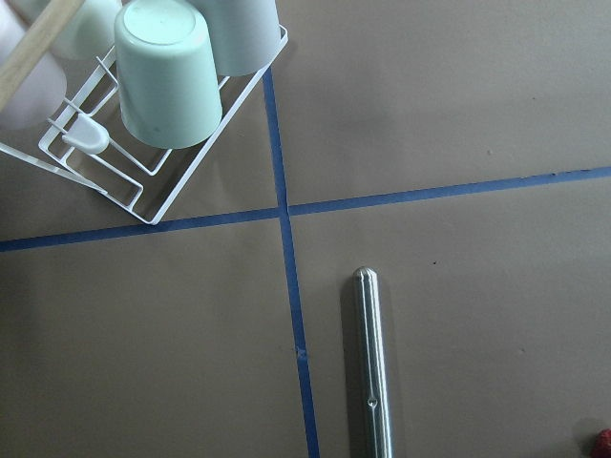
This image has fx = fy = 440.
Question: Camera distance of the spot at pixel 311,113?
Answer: Maybe 43.0 centimeters.

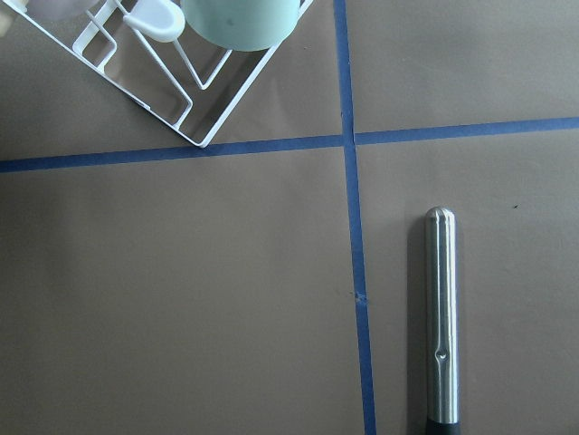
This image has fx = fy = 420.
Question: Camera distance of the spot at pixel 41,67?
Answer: Maybe 34.8 centimeters.

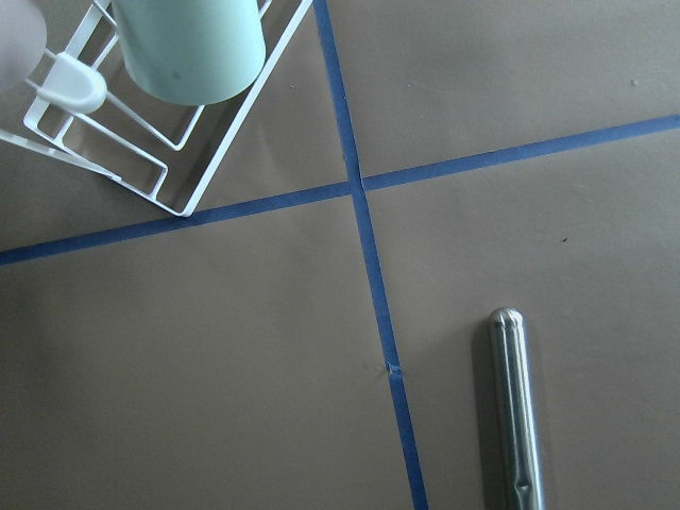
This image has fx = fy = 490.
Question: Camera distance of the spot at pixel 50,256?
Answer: Maybe 35.2 centimeters.

